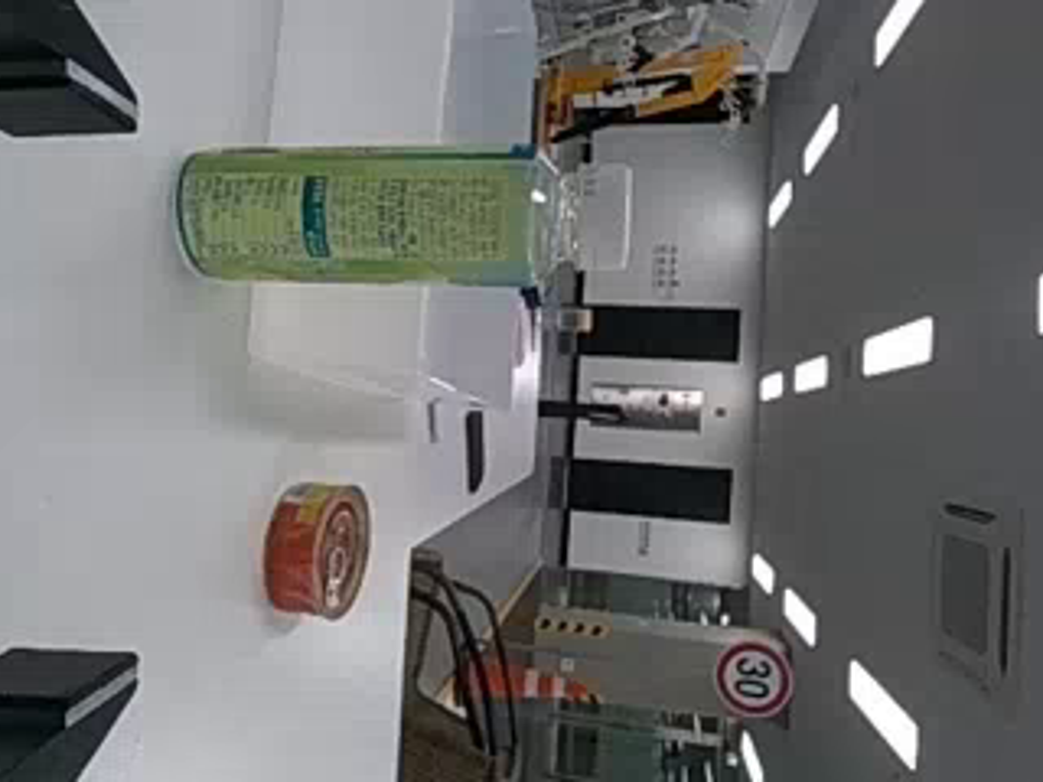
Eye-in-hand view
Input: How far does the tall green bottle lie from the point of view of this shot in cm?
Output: about 25.6 cm
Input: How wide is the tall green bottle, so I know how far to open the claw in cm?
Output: about 4.9 cm
